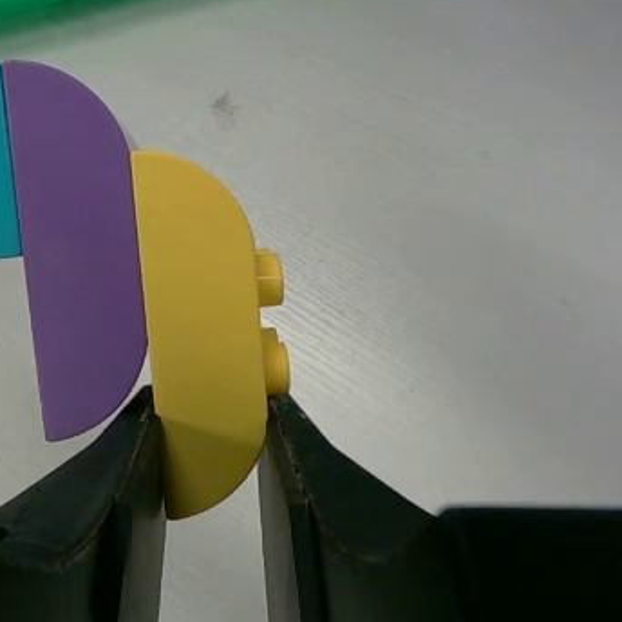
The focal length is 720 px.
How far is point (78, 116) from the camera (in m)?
0.116
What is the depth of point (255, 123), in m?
0.388
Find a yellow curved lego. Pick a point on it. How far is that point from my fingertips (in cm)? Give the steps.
Where the fingertips would meet: pixel (212, 402), depth ≈ 14.9 cm
Yellow curved lego: pixel (216, 367), depth ≈ 12.1 cm
Ahead = object depth − fingertip depth = 12.1 − 14.9 = -2.8 cm
Right of the fingertips ≈ 0.1 cm
Down from the fingertips ≈ -1.0 cm
Total distance = √(ahead² + right² + down²) = √((-2.8)² + 0.1² + (-1.0)²) = 3.0 cm
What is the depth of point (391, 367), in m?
0.330
